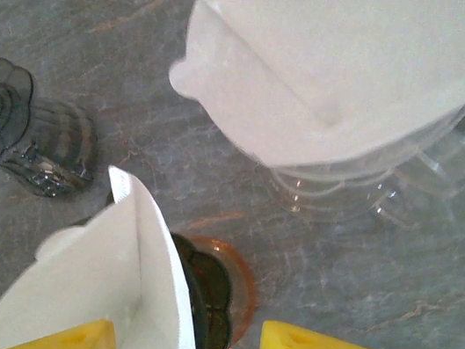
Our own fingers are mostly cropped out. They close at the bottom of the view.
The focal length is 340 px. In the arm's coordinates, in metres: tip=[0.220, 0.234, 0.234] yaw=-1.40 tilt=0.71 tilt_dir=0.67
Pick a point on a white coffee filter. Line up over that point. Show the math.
White coffee filter: pixel (97, 289)
Spot straight below the gripper: (284, 287)
Gap right in the image ≈ -0.057 m
Gap up in the image ≈ 0.009 m
Image right, in the arm's axes = (cos(yaw), sin(yaw)) = (cos(-1.40), sin(-1.40)) = (0.170, -0.985)
Image up, in the arm's axes = (-sin(yaw), cos(yaw)) = (0.985, 0.170)
Move = gap right · image right + gap up · image up = -0.057 · (0.170, -0.985) + 0.009 · (0.985, 0.170) = (-0.001, 0.058) m
Target = tip + move = (0.220, 0.234) + (-0.001, 0.058) = (0.219, 0.292) m
Length of the move = √((-0.001)² + 0.058²) = 0.058 m
Lined up before the move (within 0.02 m)? 0.058 ≥ 0.02, so no
